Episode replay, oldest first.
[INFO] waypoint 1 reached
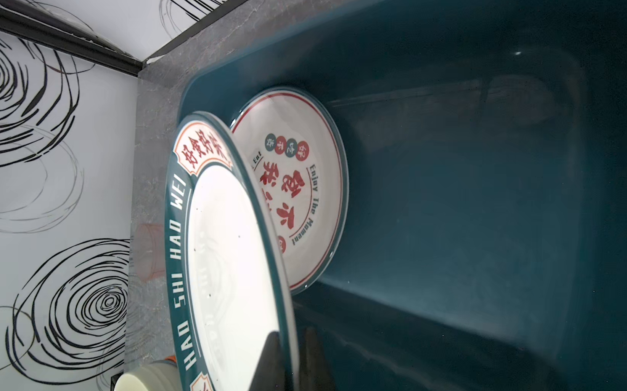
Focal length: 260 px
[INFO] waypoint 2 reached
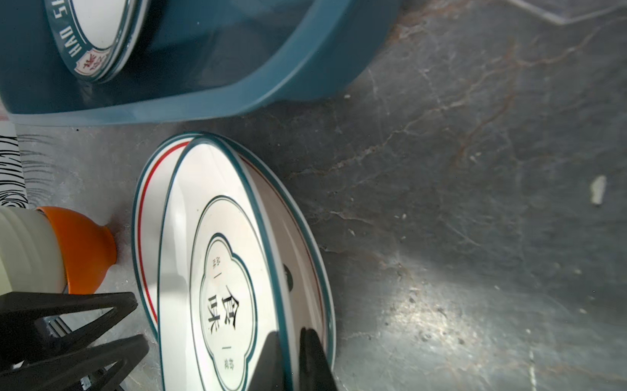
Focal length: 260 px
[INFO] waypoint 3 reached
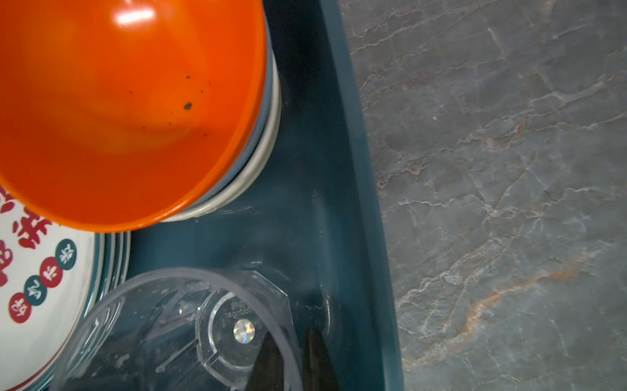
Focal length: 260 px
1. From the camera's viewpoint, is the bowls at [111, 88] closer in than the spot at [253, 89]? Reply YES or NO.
NO
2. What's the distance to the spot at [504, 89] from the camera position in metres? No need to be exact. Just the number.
0.18
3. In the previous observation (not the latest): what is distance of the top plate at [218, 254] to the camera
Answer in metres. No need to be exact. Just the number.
0.16
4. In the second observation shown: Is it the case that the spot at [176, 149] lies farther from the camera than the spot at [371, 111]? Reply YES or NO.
YES
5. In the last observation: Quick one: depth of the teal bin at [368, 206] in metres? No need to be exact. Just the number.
0.11
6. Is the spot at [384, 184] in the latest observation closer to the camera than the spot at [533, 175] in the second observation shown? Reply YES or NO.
NO
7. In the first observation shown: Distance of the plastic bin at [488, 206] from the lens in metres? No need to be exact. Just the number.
0.18
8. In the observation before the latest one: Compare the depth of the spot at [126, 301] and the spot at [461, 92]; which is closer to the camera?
spot at [461, 92]
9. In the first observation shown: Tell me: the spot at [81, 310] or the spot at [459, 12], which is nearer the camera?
spot at [459, 12]
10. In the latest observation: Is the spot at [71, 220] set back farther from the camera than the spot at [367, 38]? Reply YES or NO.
NO
